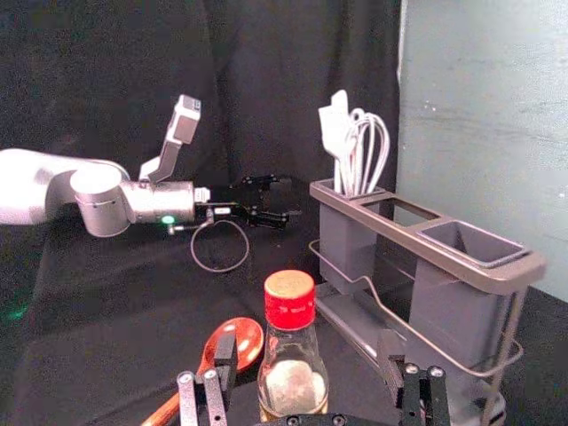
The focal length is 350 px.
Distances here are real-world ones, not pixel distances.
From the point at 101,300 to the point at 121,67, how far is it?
1.733ft

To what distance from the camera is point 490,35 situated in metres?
0.731

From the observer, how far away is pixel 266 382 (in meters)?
0.213

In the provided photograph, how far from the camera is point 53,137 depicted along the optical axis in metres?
0.761

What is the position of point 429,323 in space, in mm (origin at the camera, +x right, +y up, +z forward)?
(121, -92, 290)

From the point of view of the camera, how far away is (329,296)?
0.465 meters

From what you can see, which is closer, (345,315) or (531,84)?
(345,315)

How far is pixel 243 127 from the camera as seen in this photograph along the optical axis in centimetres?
92.5

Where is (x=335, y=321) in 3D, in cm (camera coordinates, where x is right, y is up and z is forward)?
(6.1, -12.5, 40.5)

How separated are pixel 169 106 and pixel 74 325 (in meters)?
0.549

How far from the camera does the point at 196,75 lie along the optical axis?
81.4cm

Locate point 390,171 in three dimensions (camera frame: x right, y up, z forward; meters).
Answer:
(0.316, 0.124, 1.026)

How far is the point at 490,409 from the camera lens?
0.278 m

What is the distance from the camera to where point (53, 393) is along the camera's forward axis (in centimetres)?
34.2

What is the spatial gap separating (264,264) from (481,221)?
0.597 m

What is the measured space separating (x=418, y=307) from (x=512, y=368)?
169 millimetres

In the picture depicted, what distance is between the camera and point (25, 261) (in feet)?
2.810

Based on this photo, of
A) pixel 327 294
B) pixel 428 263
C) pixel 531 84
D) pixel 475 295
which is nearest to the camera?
pixel 475 295

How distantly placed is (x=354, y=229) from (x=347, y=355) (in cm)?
13.8

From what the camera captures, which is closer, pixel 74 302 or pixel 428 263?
pixel 428 263

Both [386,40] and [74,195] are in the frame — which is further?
[386,40]

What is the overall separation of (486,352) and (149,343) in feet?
1.122

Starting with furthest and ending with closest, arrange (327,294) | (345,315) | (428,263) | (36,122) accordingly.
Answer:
1. (36,122)
2. (327,294)
3. (345,315)
4. (428,263)
